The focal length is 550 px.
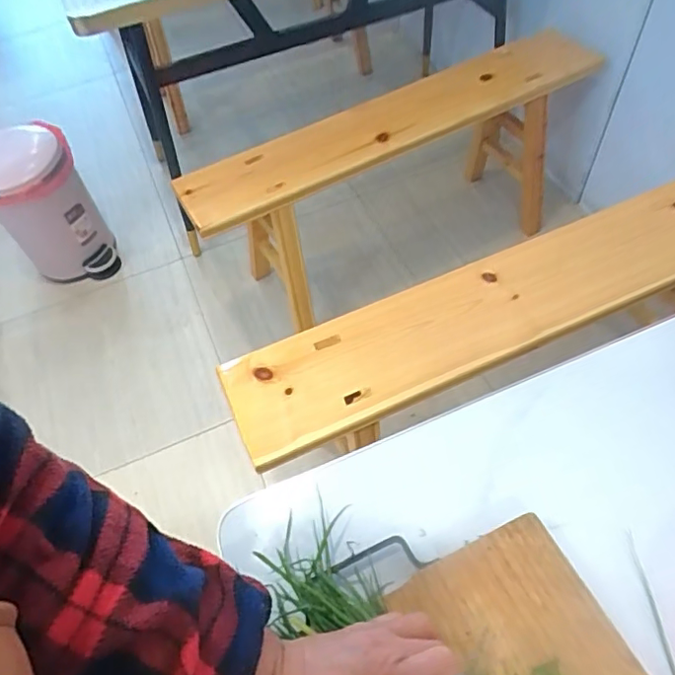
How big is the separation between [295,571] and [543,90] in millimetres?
1333

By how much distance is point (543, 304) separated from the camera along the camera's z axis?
0.94 metres

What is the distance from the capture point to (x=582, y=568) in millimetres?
456

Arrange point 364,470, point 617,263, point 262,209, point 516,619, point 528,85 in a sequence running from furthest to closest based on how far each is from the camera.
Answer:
point 528,85 > point 262,209 > point 617,263 > point 364,470 > point 516,619

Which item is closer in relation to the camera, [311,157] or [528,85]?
[311,157]

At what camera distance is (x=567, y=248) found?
100.9cm

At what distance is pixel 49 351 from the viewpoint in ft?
4.76

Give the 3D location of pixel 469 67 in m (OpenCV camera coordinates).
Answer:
(0.318, -0.652, 1.341)

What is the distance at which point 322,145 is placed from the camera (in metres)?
1.22

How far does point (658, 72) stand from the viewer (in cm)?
150.0

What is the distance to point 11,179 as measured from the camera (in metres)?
1.32

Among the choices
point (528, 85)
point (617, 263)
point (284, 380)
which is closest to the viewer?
point (284, 380)

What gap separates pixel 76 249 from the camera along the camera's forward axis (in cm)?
146.2

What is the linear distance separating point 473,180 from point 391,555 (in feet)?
5.14

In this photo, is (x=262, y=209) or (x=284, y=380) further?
(x=262, y=209)

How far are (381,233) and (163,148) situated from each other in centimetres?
75.8

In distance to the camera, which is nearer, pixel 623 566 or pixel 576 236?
pixel 623 566

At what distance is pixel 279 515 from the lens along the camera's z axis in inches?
19.23

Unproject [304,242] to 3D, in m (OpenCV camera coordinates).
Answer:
(-0.093, -0.268, 1.564)

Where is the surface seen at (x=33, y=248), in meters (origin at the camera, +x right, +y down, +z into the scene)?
(-0.815, -0.239, 1.486)

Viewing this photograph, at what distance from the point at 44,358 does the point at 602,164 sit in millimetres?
1679

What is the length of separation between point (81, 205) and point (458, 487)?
126.8cm

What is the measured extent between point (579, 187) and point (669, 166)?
0.26 m
